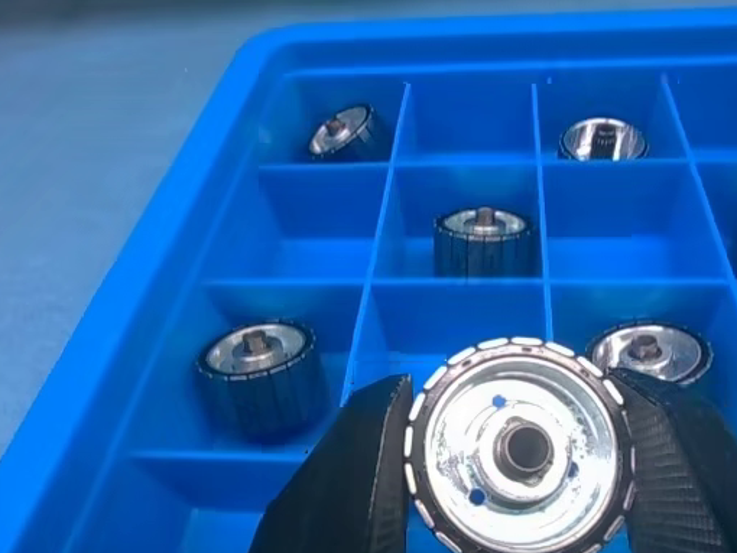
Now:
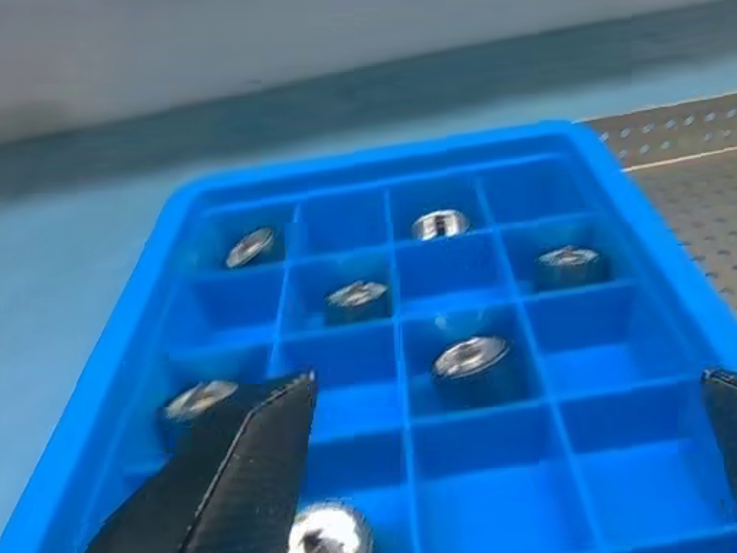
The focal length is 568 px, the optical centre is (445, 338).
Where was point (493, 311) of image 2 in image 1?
[687, 290]
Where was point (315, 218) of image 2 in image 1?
[432, 104]
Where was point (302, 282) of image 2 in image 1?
[409, 195]
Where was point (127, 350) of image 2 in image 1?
[162, 272]
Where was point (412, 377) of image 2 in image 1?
hidden
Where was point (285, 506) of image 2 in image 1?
on the gripper
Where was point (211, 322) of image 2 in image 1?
[280, 230]
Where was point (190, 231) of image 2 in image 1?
[264, 99]
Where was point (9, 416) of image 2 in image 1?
[23, 312]
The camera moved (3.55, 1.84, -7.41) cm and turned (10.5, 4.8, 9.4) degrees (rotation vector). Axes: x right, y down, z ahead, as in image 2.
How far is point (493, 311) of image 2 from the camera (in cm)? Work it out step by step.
Same point in image 1: (687, 290)
Lens distortion: small
With the camera's turn undone = (687, 290) rotated by (-10.5, -4.8, -9.4) degrees = (630, 360)
Disparity in x = 630 - 493 = 137 px
Pixels from centre = 630 - 445 = 185 px
Depth = (focal length * move right - pixels from centre * move ahead) / disparity = (568 * 3.55 - 185 * (-7.41)) / 137 = (2016.4 - (-1370.85)) / 137 = 3387.25 / 137 = 24.7 cm
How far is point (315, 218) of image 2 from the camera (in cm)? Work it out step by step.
Same point in image 1: (432, 104)
Lens distortion: small
With the camera's turn undone = (432, 104) rotated by (-10.5, -4.8, -9.4) degrees = (358, 225)
Disparity in x = 358 - 315 = 43 px
Pixels from centre = 358 - 445 = -87 px
Depth = (focal length * move right - pixels from centre * move ahead) / disparity = (568 * 3.55 - (-87) * (-7.41)) / 43 = (2016.4 - 644.67) / 43 = 1371.73 / 43 = 31.9 cm
